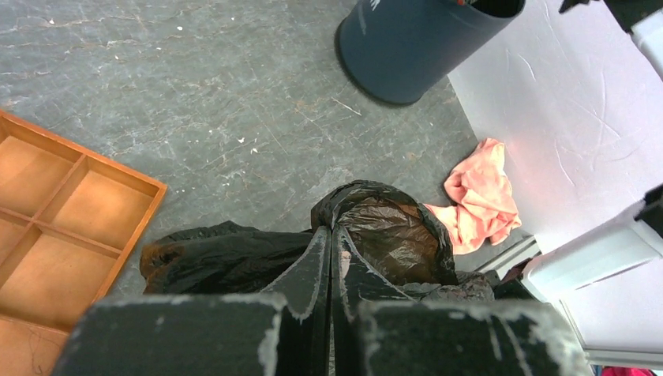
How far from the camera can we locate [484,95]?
0.851 metres

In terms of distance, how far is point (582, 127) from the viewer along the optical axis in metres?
0.701

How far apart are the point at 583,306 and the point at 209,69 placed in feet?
3.063

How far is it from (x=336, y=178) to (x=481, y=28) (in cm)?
32.6

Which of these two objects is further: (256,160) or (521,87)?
(521,87)

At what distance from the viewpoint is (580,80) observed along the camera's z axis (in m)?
0.688

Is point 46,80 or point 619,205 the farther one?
point 619,205

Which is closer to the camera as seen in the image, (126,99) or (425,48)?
(126,99)

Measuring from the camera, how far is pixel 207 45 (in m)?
0.546

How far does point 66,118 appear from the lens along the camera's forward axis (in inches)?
16.27

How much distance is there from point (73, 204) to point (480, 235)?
667 millimetres

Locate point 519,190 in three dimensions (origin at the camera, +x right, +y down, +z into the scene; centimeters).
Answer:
(46.6, 0.7, 83.4)

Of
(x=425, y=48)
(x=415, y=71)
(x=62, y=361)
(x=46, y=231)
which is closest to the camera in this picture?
(x=62, y=361)

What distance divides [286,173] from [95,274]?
279 mm

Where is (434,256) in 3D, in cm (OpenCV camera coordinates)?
(5.5, 3.7, 18.2)

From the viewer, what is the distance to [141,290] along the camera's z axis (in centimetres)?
39.3

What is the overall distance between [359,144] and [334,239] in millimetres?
528

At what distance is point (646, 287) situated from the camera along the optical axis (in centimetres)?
67.5

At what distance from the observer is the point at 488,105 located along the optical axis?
84.9 cm

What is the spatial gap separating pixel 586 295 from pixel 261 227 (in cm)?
75.9

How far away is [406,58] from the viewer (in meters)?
0.596

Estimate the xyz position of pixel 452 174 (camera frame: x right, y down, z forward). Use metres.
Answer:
(0.262, -0.030, 0.733)

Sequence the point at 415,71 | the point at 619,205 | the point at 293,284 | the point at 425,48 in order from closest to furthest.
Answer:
the point at 293,284, the point at 425,48, the point at 415,71, the point at 619,205
